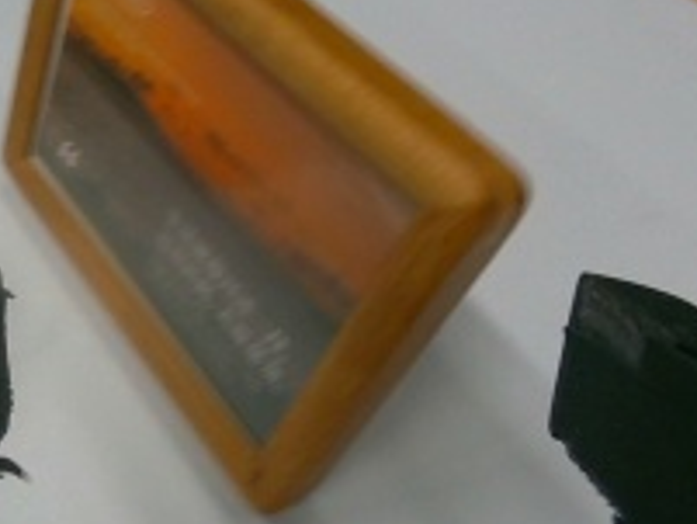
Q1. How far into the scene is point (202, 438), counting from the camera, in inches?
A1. 9 inches.

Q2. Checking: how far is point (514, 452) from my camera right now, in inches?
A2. 10 inches.

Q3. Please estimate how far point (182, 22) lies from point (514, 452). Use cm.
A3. 16 centimeters.

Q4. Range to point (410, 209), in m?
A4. 0.17 meters.

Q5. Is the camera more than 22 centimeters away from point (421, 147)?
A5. No.

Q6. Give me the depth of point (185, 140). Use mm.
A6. 211 millimeters.

